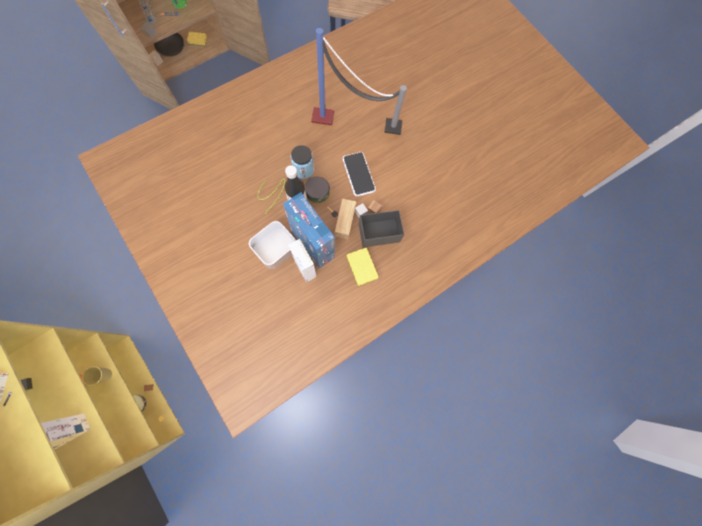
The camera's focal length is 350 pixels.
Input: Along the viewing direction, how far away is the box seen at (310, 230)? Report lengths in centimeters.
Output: 96.2 cm
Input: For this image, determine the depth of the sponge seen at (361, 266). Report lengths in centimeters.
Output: 113.1 cm
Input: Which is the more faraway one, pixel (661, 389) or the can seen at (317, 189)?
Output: pixel (661, 389)
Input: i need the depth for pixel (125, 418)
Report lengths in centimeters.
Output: 143.4 cm
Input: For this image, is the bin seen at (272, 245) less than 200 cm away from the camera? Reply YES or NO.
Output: YES
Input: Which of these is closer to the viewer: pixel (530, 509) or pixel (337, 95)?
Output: pixel (337, 95)
